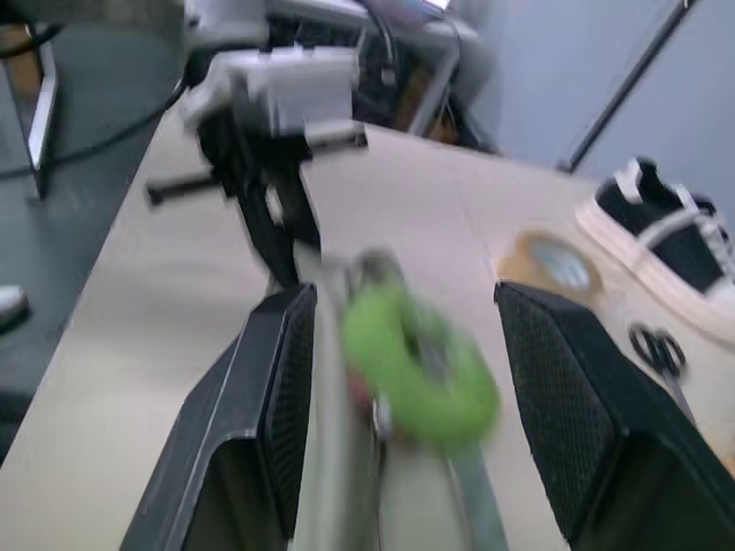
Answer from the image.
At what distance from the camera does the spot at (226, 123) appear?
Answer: 21.2 cm
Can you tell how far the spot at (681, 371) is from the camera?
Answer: 46.6 cm
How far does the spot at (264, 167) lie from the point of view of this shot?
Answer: 22.1 cm
